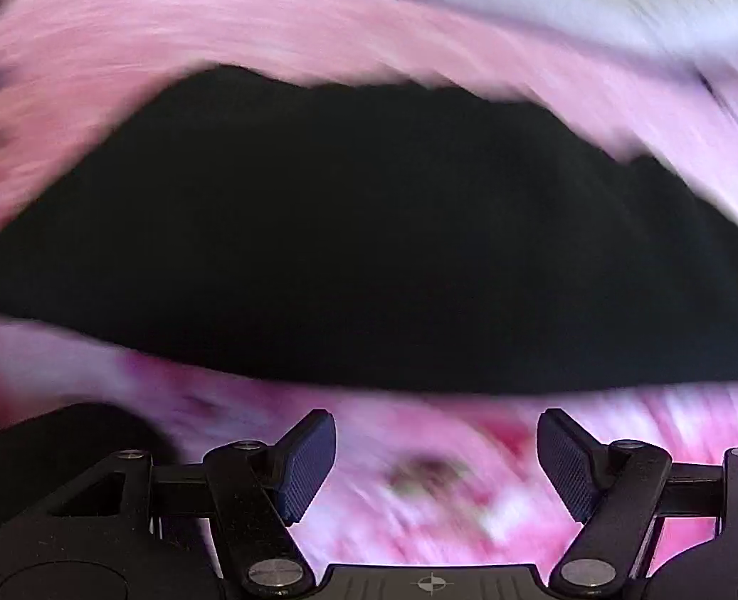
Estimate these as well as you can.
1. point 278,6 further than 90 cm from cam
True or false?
false
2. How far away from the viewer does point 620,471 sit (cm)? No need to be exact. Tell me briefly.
The camera sees point 620,471 at a depth of 8 cm.
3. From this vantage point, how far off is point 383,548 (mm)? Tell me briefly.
In this image, the depth of point 383,548 is roughly 178 mm.
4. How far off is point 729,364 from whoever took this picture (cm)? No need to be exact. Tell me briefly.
The z-distance from the camera to point 729,364 is 26 cm.
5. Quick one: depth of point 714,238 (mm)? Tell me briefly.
From the lens, point 714,238 is about 328 mm away.
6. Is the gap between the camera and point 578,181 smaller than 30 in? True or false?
true
